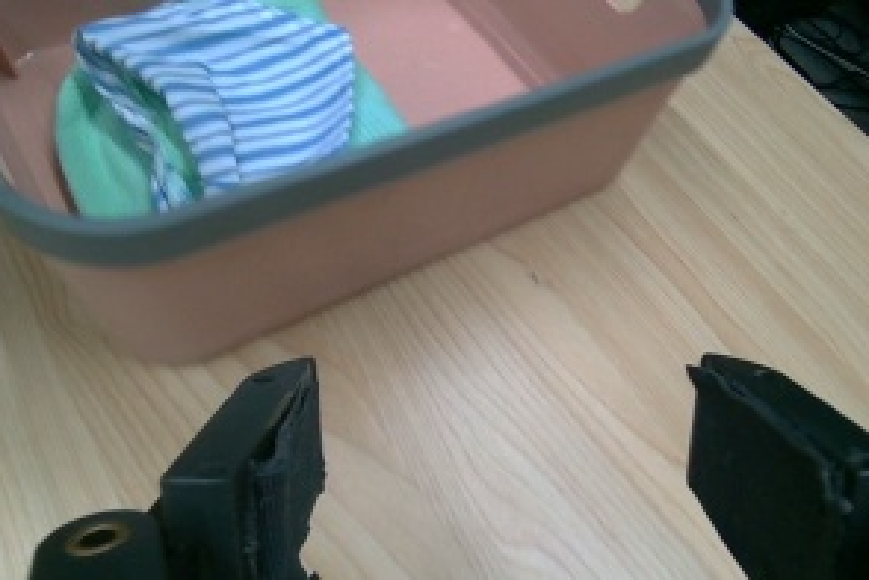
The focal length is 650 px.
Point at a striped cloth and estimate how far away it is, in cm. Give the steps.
Location: (223, 72)
Opposite edges: (123, 118), (348, 45)
Span in the image = √((348 − 123)² + (118 − 45)²) = 237 px
Actual span ≈ 9.7 cm
Depth = focal length × actual span ÷ span in the image = 650 × 9.7 ÷ 237 = 26.6 cm
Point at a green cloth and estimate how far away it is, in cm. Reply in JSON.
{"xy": [104, 164], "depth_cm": 25.9}
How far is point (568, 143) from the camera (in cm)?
24.8
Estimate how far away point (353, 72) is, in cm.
27.7
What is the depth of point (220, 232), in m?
0.17
